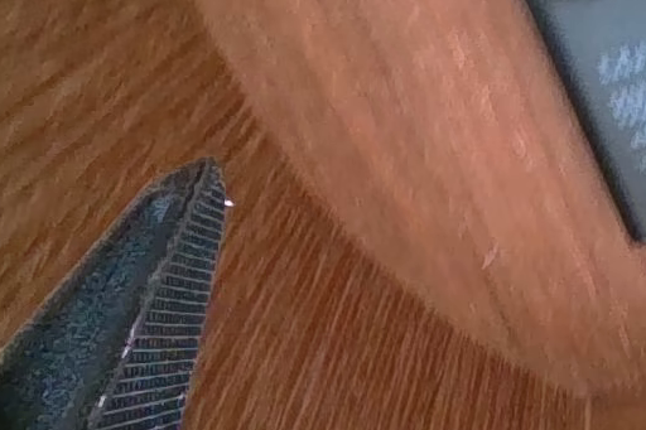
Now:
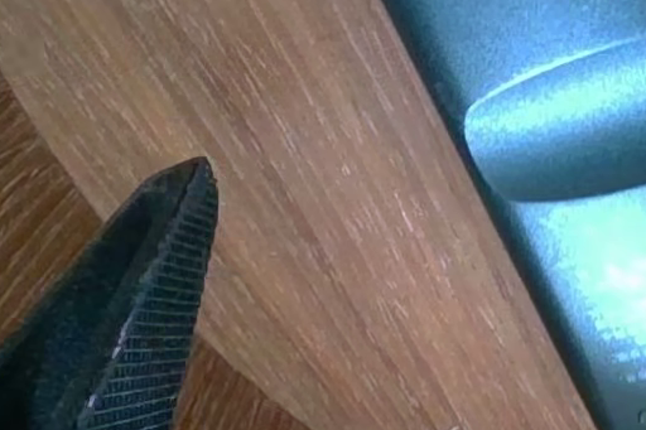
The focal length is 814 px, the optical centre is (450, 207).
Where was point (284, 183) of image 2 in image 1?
[370, 25]
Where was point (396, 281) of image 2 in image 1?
[450, 111]
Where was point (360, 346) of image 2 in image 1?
[419, 174]
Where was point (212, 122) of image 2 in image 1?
out of view
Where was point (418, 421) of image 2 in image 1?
[463, 249]
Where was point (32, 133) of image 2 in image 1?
out of view
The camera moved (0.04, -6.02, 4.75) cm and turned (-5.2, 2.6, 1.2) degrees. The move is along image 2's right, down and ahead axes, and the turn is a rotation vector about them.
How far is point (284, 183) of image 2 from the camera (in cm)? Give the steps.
Match in image 1: (370, 25)
Lens distortion: small
Without the rotation = (370, 25) rotated by (5.2, -2.6, -1.2) degrees = (325, -54)
Disparity in y = -54 - 183 = -237 px
Pixels from centre = -54 - 207 = -261 px
Depth = (focal length * move down - pixels from centre * move ahead) / disparity = (814 * (-6.02) - (-261) * 4.75) / (-237) = (-4900.28 - (-1239.75)) / (-237) = -3660.53 / (-237) = 15.4 cm
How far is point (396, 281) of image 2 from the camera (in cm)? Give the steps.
Match in image 1: (450, 111)
Lens distortion: small
Without the rotation = (450, 111) rotated by (5.2, -2.6, -1.2) degrees = (410, 35)
Disparity in y = 35 - 281 = -246 px
Pixels from centre = 35 - 207 = -172 px
Depth = (focal length * move down - pixels from centre * move ahead) / disparity = (814 * (-6.02) - (-172) * 4.75) / (-246) = (-4900.28 - (-817)) / (-246) = -4083.28 / (-246) = 16.6 cm
